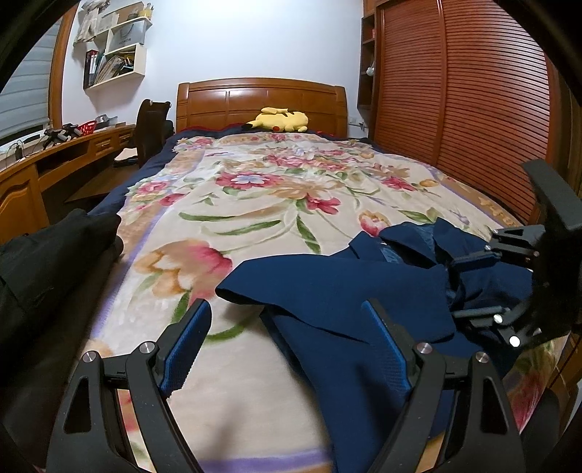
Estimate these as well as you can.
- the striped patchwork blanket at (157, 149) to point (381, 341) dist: No striped patchwork blanket in this image.
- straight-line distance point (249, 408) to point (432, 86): 1467 mm.
